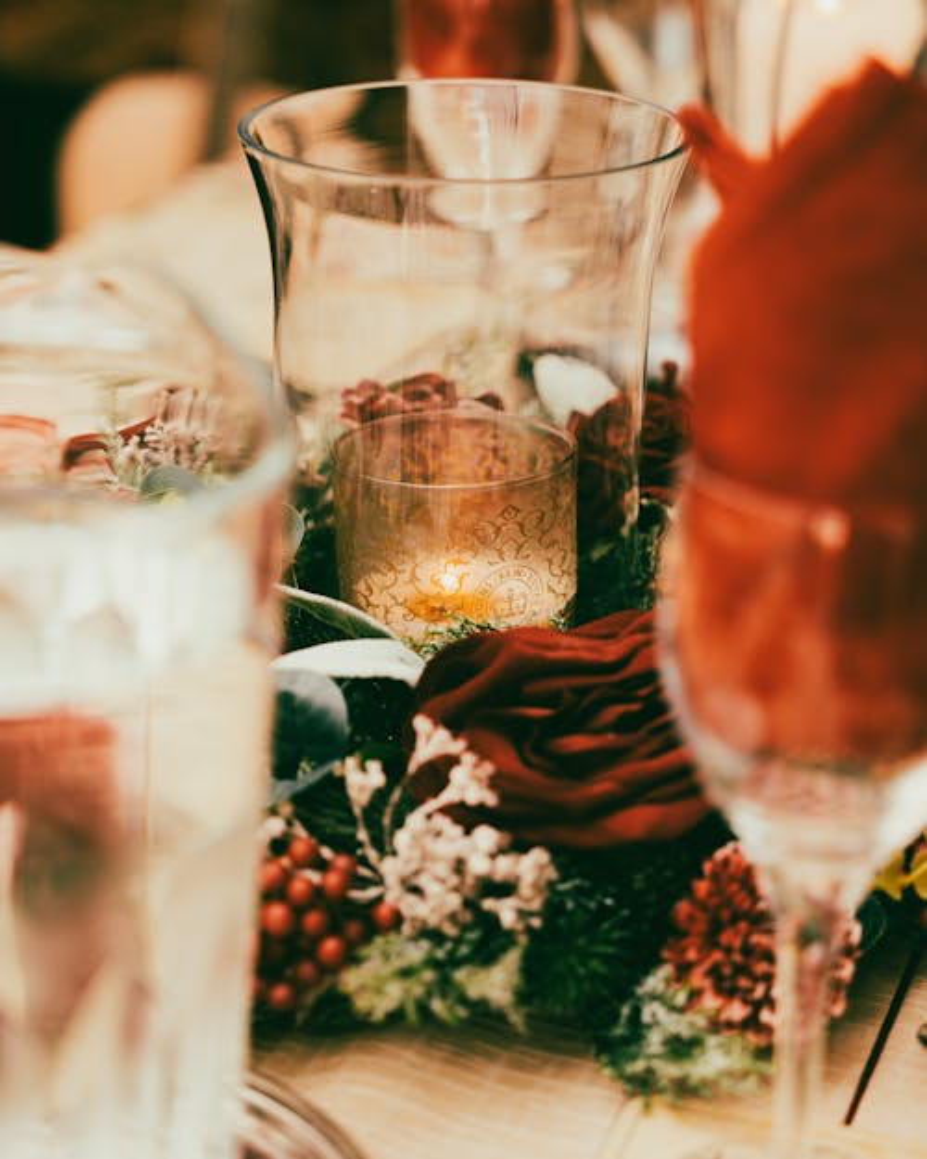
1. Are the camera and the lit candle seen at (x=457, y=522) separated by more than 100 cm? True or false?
false
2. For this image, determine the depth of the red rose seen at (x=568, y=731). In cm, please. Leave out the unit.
71.5
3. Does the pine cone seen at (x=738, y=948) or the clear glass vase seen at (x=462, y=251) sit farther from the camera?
clear glass vase
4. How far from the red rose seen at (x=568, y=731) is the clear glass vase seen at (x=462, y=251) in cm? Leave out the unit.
17.3
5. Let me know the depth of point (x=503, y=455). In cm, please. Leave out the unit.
81.9
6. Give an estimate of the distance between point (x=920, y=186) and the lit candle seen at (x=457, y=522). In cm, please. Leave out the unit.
26.4
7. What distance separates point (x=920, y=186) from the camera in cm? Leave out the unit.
56.1
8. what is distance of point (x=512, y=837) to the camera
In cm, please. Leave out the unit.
69.8
